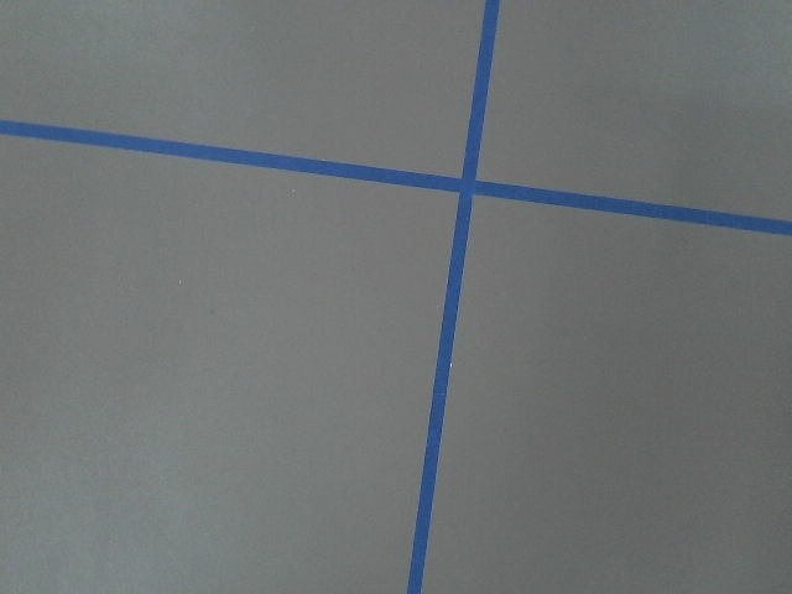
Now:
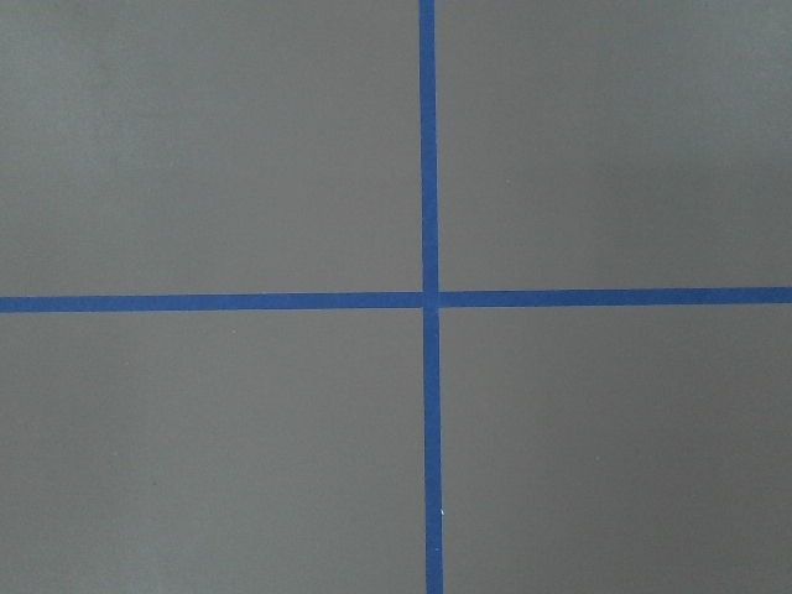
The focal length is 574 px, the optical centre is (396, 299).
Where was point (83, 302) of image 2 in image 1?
[163, 146]
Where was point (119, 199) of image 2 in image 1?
[203, 57]
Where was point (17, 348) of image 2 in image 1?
[102, 179]
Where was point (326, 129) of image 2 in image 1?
[397, 19]
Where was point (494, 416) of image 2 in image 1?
[506, 292]
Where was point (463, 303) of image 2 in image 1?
[495, 194]
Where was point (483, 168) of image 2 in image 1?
[531, 76]
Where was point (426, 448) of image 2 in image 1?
[445, 311]
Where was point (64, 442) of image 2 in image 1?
[138, 265]
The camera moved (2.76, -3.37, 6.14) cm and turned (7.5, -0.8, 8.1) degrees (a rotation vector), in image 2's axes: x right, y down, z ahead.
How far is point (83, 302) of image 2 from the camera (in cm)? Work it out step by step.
Same point in image 1: (163, 146)
Lens distortion: small
With the camera's turn undone = (163, 146) rotated by (-7.5, 0.8, -8.1) degrees = (164, 257)
Disparity in x = 164 - 83 = 81 px
Pixels from centre = 164 - 396 = -232 px
Depth = (focal length · move right - pixels from centre · move ahead) / disparity = (574 · 2.76 - (-232) · 6.14) / 81 = (1584.24 - (-1424.48)) / 81 = 3008.72 / 81 = 37.1 cm
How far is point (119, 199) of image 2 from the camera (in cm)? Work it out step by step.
Same point in image 1: (203, 57)
Lens distortion: small
With the camera's turn undone = (203, 57) rotated by (-7.5, 0.8, -8.1) degrees = (194, 169)
Disparity in x = 194 - 119 = 75 px
Pixels from centre = 194 - 396 = -202 px
Depth = (focal length · move right - pixels from centre · move ahead) / disparity = (574 · 2.76 - (-202) · 6.14) / 75 = (1584.24 - (-1240.28)) / 75 = 2824.52 / 75 = 37.7 cm
